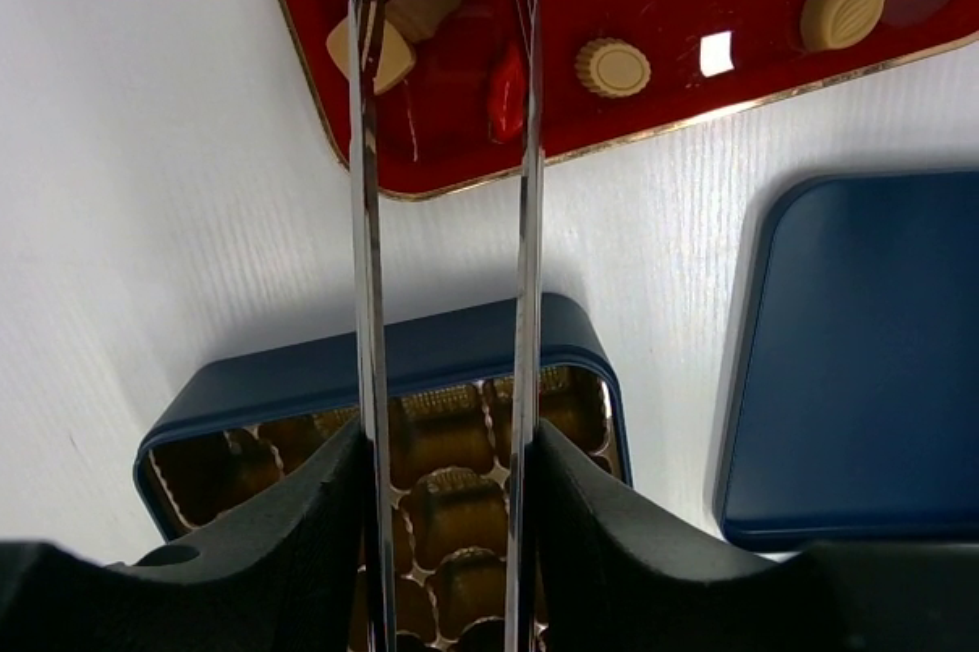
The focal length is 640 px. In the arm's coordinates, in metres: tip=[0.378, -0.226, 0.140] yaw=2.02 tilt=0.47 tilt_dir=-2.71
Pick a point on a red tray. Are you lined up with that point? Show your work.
Red tray: at (437, 149)
Going straight down, the gripper lands at: (448, 278)
Offset right in the picture: about -0.004 m
Offset up in the picture: about 0.052 m
Picture right, in the arm's axes = (cos(yaw), sin(yaw)) = (cos(2.02), sin(2.02)) = (-0.434, 0.901)
Picture up, in the arm's axes = (-sin(yaw), cos(yaw)) = (-0.901, -0.434)
Move = offset right * picture right + offset up * picture up = -0.004 * (-0.434, 0.901) + 0.052 * (-0.901, -0.434) = (-0.045, -0.026) m
Goal = tip + move = (0.378, -0.226) + (-0.045, -0.026) = (0.333, -0.252) m
Distance to move = sqrt((-0.045)^2 + (-0.026)^2) = 0.052 m
Lined up (within 0.02 m)? 0.052 >= 0.02, so no
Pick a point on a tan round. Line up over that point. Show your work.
Tan round: at (614, 68)
Going straight down, the gripper lands at: (448, 278)
Offset right in the picture: about 0.057 m
Offset up in the picture: about 0.080 m
Picture right, in the arm's axes = (cos(yaw), sin(yaw)) = (cos(2.02), sin(2.02)) = (-0.434, 0.901)
Picture up, in the arm's axes = (-sin(yaw), cos(yaw)) = (-0.901, -0.434)
Move = offset right * picture right + offset up * picture up = 0.057 * (-0.434, 0.901) + 0.080 * (-0.901, -0.434) = (-0.097, 0.017) m
Goal = tip + move = (0.378, -0.226) + (-0.097, 0.017) = (0.281, -0.209) m
Distance to move = sqrt((-0.097)^2 + 0.017^2) = 0.098 m
Lined up already (within 0.02 m)? 0.098 >= 0.02, so no
